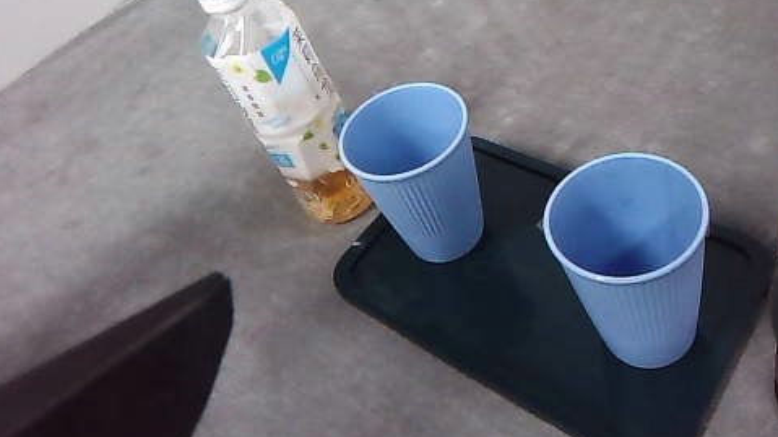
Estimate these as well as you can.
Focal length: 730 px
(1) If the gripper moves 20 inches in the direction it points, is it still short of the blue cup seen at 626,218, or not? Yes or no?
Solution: no
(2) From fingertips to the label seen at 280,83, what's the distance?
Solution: 13.9 inches
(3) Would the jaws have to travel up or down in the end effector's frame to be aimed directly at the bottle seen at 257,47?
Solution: down
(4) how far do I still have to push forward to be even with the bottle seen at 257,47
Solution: 12.3 inches
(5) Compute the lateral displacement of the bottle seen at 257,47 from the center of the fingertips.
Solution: 5.6 inches to the left
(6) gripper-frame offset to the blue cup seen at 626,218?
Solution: 2.7 inches to the right / 5.0 inches down / 10.0 inches forward
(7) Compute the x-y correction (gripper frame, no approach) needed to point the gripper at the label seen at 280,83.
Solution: 5.3 inches to the left / 2.7 inches down
